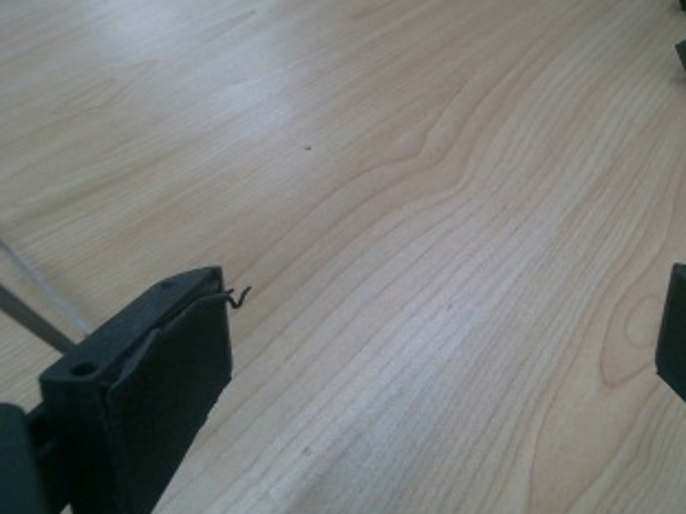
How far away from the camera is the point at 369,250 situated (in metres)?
0.193

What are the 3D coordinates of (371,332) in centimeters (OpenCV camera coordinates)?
(1.1, 2.7, 17.2)

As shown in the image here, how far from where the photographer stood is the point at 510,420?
5.91 inches

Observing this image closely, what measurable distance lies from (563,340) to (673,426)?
0.043m

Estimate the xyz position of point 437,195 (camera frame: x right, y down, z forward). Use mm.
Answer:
(42, -27, 208)

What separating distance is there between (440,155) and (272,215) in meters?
0.082

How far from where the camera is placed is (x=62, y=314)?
7.32 inches

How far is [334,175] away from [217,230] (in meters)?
0.056

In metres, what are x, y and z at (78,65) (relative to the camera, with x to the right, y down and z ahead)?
(-0.146, -0.107, 0.281)

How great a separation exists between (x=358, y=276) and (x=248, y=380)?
0.055 m

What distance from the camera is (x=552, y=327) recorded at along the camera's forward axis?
0.167 m

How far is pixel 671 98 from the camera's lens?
9.40 inches

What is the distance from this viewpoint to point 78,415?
6.3cm

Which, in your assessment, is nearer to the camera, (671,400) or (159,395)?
(159,395)

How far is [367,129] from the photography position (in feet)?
0.771

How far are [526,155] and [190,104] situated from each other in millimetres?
170

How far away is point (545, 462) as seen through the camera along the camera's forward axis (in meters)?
0.142

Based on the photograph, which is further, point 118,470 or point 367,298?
point 367,298

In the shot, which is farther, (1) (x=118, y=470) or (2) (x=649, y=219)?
(2) (x=649, y=219)

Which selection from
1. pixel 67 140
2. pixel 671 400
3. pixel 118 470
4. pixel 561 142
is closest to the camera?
pixel 118 470

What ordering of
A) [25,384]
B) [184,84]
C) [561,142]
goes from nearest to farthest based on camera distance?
[25,384], [561,142], [184,84]

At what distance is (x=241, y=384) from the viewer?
6.48 inches

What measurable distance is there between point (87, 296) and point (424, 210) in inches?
5.35
